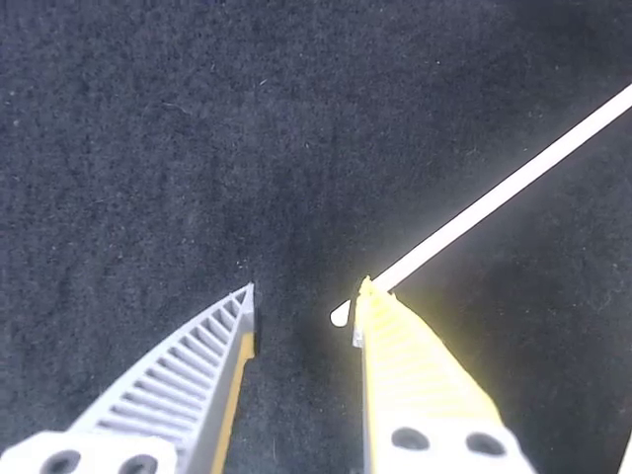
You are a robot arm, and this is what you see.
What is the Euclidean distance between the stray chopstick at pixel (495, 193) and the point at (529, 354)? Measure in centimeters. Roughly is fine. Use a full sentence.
The distance separating the stray chopstick at pixel (495, 193) and the point at (529, 354) is roughly 5 centimeters.
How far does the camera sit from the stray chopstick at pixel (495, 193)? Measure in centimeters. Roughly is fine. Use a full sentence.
Measured from the camera, the stray chopstick at pixel (495, 193) is 15 centimeters away.
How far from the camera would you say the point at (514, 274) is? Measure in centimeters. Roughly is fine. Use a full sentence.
From the viewpoint of this photo, the point at (514, 274) is 15 centimeters away.
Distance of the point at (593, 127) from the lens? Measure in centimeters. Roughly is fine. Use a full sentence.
The camera sees the point at (593, 127) at a depth of 15 centimeters.
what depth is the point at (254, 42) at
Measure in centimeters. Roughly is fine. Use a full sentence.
The estimated depth of the point at (254, 42) from the camera is 15 centimeters.
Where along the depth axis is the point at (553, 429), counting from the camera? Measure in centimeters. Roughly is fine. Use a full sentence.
The distance from the camera to the point at (553, 429) is 15 centimeters.
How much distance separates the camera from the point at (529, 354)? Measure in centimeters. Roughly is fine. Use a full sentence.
Measured from the camera, the point at (529, 354) is 15 centimeters away.
